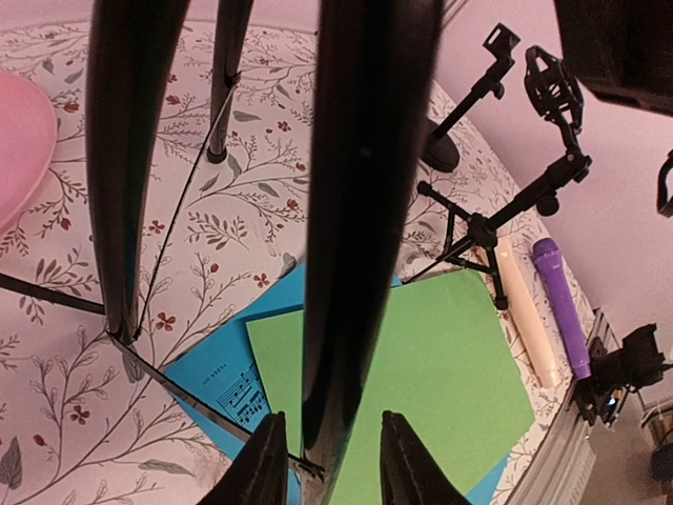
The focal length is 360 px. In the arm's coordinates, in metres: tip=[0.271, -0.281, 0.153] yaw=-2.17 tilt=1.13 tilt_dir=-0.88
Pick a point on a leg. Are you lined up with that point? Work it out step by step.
Leg: pixel (134, 34)
Where the gripper would land, going straight down: (217, 442)
Gap right in the image ≈ -0.075 m
Gap up in the image ≈ 0.047 m
Image right, in the arm's axes = (cos(yaw), sin(yaw)) = (cos(-2.17), sin(-2.17)) = (-0.564, -0.826)
Image up, in the arm's axes = (-sin(yaw), cos(yaw)) = (0.826, -0.564)
Move = gap right · image right + gap up · image up = -0.075 · (-0.564, -0.826) + 0.047 · (0.826, -0.564) = (0.081, 0.035) m
New position = tip + move = (0.271, -0.281) + (0.081, 0.035) = (0.352, -0.246) m
Length of the move = √(0.081² + 0.035²) = 0.088 m
Lined up (within 0.02 m)? 0.088 ≥ 0.02, so no
